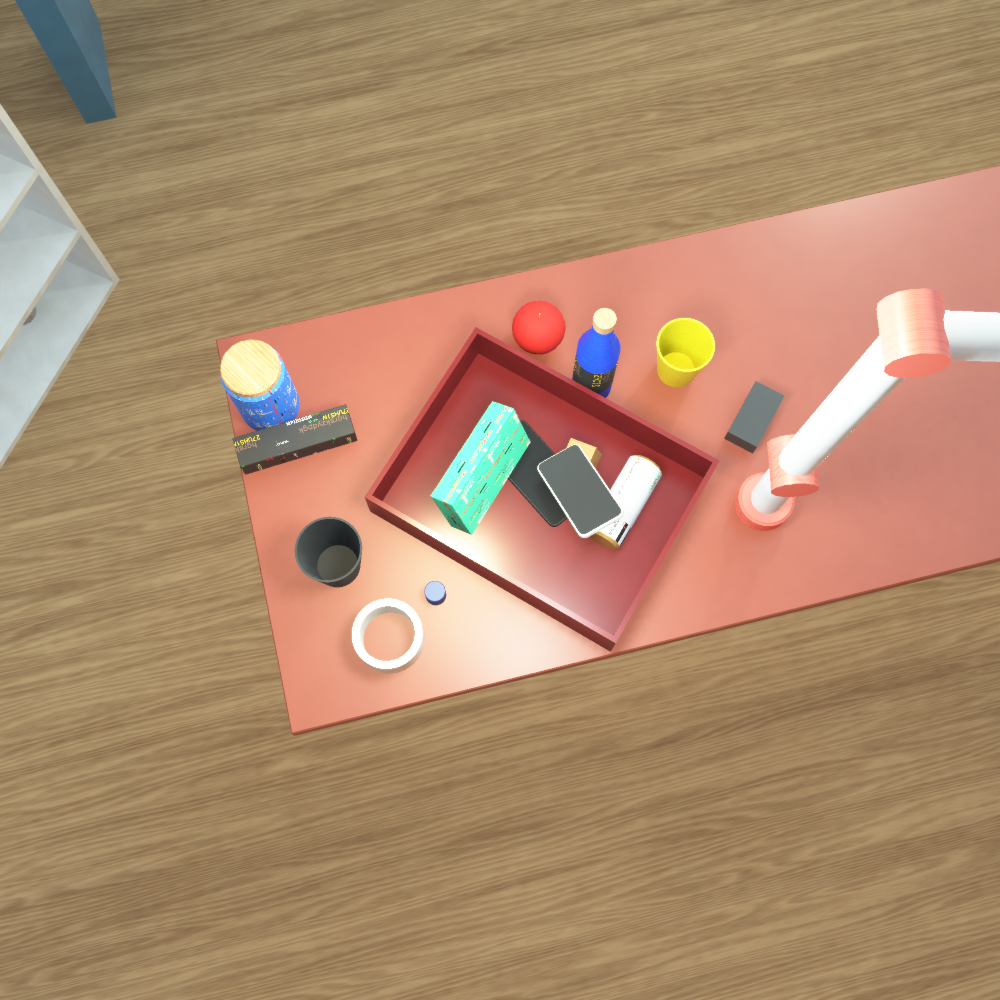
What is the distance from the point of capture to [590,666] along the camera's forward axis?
8.279 ft

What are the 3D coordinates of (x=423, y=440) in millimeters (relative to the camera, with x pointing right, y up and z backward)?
(-113, 88, -1701)

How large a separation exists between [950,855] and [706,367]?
52.06 inches

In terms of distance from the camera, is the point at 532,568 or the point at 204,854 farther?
the point at 204,854

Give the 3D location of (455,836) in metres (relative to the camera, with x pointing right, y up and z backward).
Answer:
(-0.094, -0.708, -2.423)

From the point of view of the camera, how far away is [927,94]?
2.933 meters

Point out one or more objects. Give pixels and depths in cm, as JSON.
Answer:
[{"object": "can", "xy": [629, 498], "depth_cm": 162.1}, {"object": "phone", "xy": [580, 491], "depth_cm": 159.0}]

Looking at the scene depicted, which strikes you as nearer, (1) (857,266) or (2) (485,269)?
(1) (857,266)

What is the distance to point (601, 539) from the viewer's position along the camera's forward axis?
1624mm

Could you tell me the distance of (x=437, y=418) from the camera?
67.36 inches

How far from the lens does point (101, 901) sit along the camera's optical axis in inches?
93.92

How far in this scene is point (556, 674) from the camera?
8.262 feet

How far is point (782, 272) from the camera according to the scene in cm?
178.2

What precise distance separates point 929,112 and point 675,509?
1799 millimetres

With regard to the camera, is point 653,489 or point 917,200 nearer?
point 653,489

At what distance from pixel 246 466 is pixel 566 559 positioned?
47.9 centimetres

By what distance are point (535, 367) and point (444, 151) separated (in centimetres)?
141.0

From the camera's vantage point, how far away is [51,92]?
2931 mm
